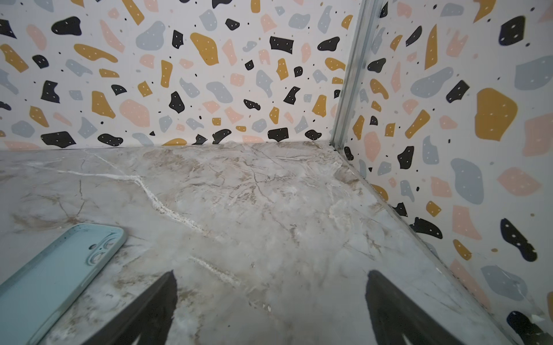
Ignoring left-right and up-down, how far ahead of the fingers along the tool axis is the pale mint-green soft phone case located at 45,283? 6.3 centimetres
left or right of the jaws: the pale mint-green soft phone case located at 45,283 Left
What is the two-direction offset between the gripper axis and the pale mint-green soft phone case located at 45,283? Left: 23.0 centimetres and down: 9.3 centimetres
